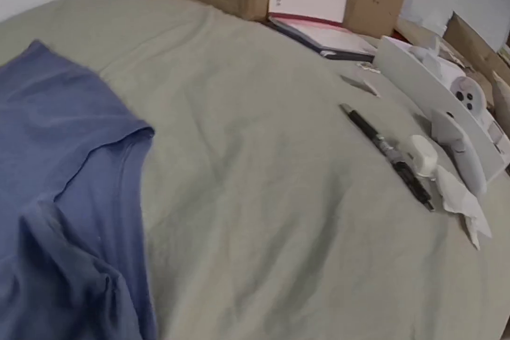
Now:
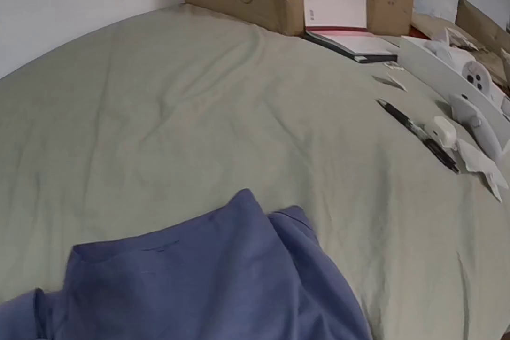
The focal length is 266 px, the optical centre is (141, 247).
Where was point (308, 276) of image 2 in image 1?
out of view
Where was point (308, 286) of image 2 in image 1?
out of view
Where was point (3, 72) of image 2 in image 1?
out of view
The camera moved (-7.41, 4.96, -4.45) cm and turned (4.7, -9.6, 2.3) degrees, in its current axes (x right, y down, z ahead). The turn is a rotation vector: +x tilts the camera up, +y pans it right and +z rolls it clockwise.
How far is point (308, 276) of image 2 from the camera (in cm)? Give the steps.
Same point in image 1: out of view, so can't triangulate
Estimated depth ≈ 15.8 cm
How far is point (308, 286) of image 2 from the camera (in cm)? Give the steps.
Same point in image 1: out of view, so can't triangulate
Estimated depth ≈ 15.7 cm
